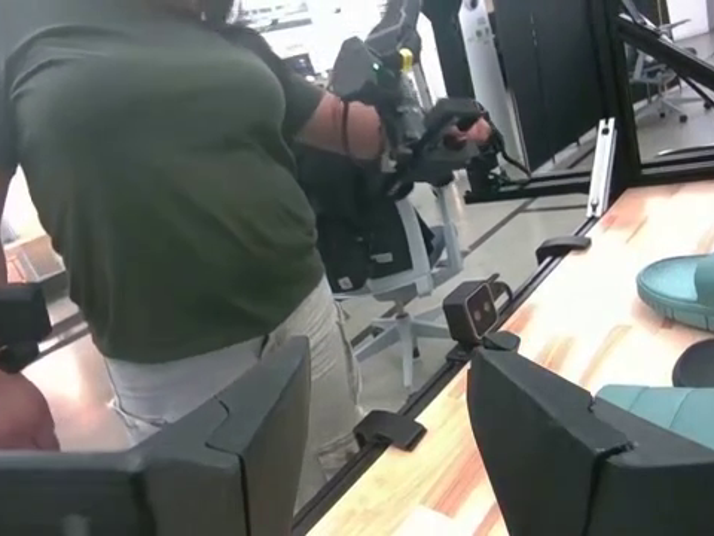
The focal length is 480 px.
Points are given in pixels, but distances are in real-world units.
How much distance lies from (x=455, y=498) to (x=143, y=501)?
0.318 m

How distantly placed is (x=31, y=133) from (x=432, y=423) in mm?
440

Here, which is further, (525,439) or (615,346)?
(615,346)

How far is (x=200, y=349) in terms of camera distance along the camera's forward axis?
19.90 inches

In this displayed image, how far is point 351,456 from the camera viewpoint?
0.391 metres

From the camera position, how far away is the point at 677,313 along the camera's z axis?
393mm

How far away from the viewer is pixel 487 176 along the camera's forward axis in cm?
90.7

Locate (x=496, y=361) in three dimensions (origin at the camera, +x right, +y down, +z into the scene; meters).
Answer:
(0.025, 0.017, 0.089)

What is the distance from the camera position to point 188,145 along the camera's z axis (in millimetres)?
474

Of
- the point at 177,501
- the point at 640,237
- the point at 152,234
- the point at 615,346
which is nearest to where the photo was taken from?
the point at 177,501

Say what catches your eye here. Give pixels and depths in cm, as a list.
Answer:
- person (149, 195): 45.6 cm

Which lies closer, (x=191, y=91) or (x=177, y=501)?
(x=177, y=501)

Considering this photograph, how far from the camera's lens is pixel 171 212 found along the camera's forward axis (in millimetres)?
467

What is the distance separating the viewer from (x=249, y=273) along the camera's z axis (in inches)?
20.43

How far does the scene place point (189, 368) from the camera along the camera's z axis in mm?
507

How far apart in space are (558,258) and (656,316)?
0.181 metres

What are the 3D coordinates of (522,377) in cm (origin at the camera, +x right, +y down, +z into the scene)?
(2.8, 1.8, 8.1)

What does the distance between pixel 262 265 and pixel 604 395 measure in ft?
1.175
